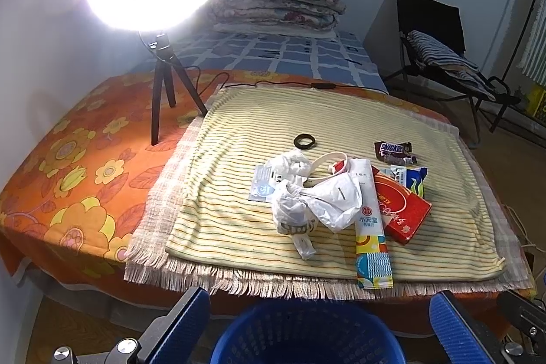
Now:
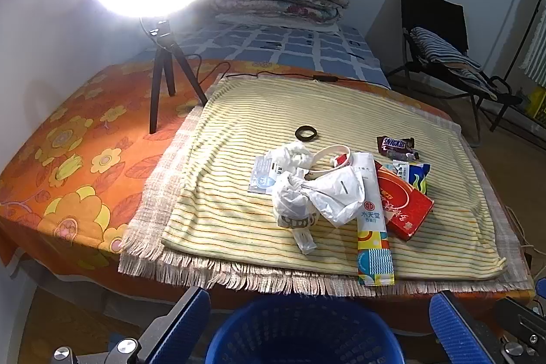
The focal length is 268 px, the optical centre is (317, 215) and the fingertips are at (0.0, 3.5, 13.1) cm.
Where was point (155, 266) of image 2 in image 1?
[159, 274]
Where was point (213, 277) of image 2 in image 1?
[216, 283]
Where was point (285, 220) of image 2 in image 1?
[284, 227]
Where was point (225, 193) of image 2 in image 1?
[226, 202]
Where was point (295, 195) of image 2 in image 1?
[293, 202]
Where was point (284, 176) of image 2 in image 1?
[283, 184]
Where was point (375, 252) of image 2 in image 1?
[374, 256]
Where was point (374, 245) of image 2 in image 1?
[373, 249]
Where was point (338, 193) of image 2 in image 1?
[336, 199]
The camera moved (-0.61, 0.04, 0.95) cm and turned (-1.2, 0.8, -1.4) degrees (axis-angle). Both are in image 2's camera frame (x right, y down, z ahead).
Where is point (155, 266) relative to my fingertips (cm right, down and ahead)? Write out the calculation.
Same point in image 1: (159, 274)
Lens distortion: too large to triangulate
Depth by eye: about 26.7 cm
Right of the camera: about -19.0 cm
Down from the camera: about 6.0 cm
Offset = (right, down, depth) - fingertips = (-19.0, 6.0, 26.7) - (0.0, 3.5, 13.1) = (-19.0, 2.5, 13.6) cm
Between the fingers? no
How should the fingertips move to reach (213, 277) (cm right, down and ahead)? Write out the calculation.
Same point in image 1: (216, 283)
Lens distortion: small
Without the rotation = (216, 283) rotated by (1.2, -0.8, 1.4) degrees = (211, 275)
Parallax in x = 211 - 213 = -2 px, too small to triangulate
Depth by eye: about 27.5 cm
Right of the camera: about -11.5 cm
Down from the camera: about 6.9 cm
Offset = (right, down, depth) - fingertips = (-11.5, 6.9, 27.5) - (0.0, 3.5, 13.1) = (-11.5, 3.4, 14.4) cm
Between the fingers? no
